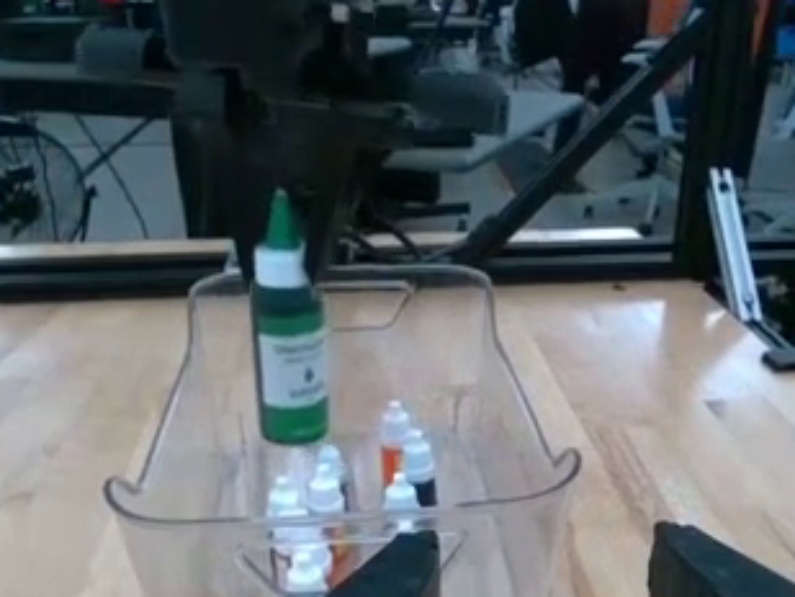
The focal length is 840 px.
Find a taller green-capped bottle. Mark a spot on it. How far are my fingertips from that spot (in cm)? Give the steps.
Where the fingertips would meet: pixel (539, 547), depth ≈ 11.0 cm
Taller green-capped bottle: pixel (286, 304), depth ≈ 36.6 cm
Forward = object depth - fingertip depth = 36.6 - 11.0 = 25.6 cm
Right of the fingertips ≈ -8.7 cm
Down from the fingertips ≈ -6.2 cm
Total distance = √(forward² + right² + down²) = √(25.6² + (-8.7)² + (-6.2)²) = 27.7 cm
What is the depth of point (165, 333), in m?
0.666
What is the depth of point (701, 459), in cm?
50.1
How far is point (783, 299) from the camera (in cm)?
81.1
